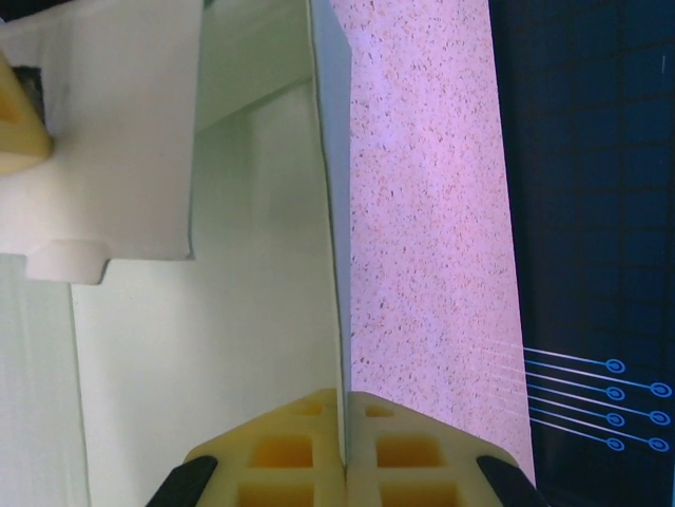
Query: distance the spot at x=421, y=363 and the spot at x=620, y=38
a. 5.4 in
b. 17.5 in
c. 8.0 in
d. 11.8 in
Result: d
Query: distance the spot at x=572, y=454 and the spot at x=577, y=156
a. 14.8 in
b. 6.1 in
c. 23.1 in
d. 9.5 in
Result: a
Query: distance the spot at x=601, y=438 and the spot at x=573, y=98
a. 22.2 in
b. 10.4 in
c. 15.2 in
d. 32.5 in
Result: c
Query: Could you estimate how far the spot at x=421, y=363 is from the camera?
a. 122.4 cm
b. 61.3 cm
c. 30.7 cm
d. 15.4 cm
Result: c
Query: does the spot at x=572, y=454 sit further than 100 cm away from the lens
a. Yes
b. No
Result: b
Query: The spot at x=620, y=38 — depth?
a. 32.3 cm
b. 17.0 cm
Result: a
